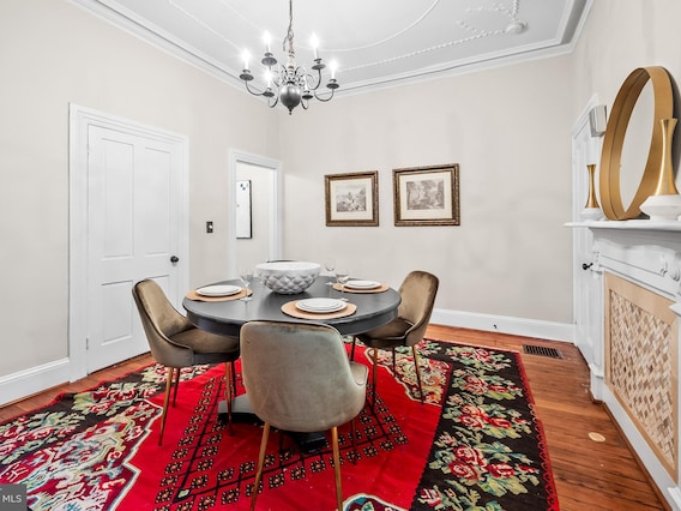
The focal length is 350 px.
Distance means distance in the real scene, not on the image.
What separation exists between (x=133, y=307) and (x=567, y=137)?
4.50 meters

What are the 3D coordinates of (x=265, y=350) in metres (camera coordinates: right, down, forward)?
(-0.28, 0.35, 1.28)

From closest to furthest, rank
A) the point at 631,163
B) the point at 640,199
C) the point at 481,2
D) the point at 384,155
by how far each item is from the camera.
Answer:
1. the point at 640,199
2. the point at 631,163
3. the point at 481,2
4. the point at 384,155

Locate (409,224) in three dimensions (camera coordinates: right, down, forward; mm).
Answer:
(839, -376, 4299)

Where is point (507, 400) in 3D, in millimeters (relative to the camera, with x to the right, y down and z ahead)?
(1117, 970, 2373)

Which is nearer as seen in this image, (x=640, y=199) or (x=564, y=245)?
(x=640, y=199)

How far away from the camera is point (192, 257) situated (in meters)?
3.68

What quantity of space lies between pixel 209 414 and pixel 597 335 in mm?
2615

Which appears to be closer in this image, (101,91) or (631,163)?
(631,163)

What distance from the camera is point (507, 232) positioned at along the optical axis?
151 inches

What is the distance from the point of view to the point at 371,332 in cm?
217

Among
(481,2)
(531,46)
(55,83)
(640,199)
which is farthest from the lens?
(531,46)

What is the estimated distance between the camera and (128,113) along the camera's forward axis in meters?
3.01

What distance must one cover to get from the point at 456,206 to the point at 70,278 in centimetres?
378

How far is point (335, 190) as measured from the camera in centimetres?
472

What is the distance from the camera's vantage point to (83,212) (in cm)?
268

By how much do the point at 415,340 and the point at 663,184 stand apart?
1.36 metres

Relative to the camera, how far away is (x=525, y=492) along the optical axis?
5.13 feet

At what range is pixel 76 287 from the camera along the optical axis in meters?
2.64

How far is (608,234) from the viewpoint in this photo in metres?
2.15

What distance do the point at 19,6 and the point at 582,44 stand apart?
4415 millimetres

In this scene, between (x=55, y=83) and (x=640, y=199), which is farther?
(x=55, y=83)

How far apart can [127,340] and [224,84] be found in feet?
9.84
